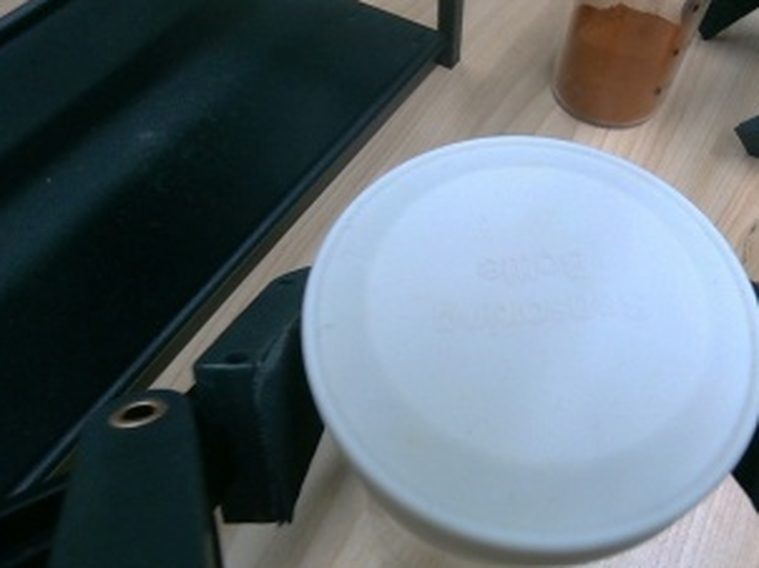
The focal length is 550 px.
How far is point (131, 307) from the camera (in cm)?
22.5
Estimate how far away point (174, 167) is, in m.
0.262
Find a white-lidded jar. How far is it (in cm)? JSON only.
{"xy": [534, 338], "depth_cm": 8.0}
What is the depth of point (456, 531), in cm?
6.6
